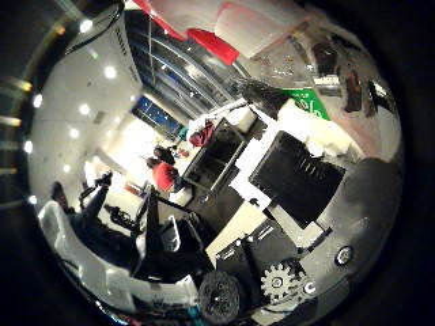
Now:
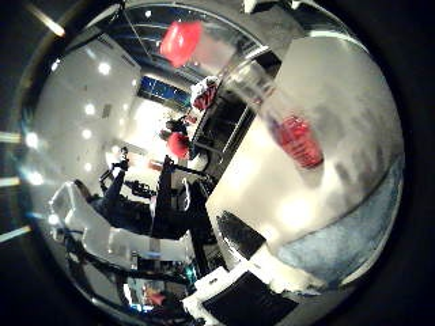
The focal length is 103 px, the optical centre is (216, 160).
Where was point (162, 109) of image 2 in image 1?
[151, 132]
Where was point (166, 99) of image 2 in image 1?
[157, 124]
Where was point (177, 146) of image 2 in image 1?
[164, 176]
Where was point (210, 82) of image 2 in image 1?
[207, 121]
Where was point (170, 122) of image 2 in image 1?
[158, 149]
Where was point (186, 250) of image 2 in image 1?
[190, 294]
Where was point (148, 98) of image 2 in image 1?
[141, 118]
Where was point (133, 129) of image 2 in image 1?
[118, 144]
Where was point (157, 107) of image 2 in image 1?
[146, 129]
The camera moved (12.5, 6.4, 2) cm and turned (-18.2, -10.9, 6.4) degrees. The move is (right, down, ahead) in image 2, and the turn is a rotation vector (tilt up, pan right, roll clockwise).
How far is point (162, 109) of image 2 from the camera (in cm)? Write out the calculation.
In image 1: (151, 132)
Lens distortion: too large to triangulate
Depth by eye ≈ 512.3 cm
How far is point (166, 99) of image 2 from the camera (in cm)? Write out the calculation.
In image 1: (157, 124)
Lens distortion: too large to triangulate
Depth by eye ≈ 504.8 cm
